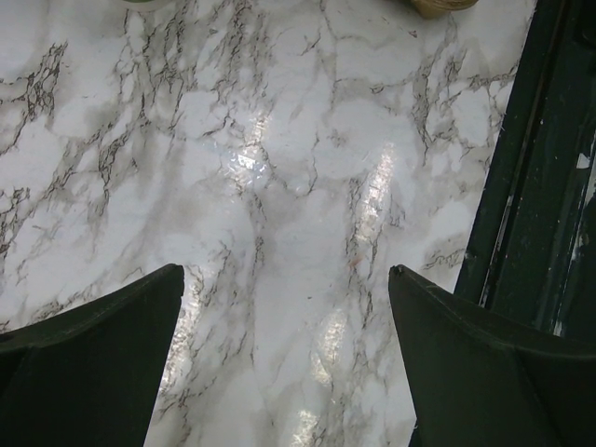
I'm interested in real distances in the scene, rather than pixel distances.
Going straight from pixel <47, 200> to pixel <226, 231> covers 14 centimetres.
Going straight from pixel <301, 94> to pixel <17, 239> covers 25 centimetres.
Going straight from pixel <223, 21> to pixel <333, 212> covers 19 centimetres.
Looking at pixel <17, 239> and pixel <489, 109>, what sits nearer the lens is pixel <17, 239>.
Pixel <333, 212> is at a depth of 31 centimetres.
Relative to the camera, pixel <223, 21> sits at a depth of 31 centimetres.
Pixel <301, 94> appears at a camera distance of 32 centimetres.
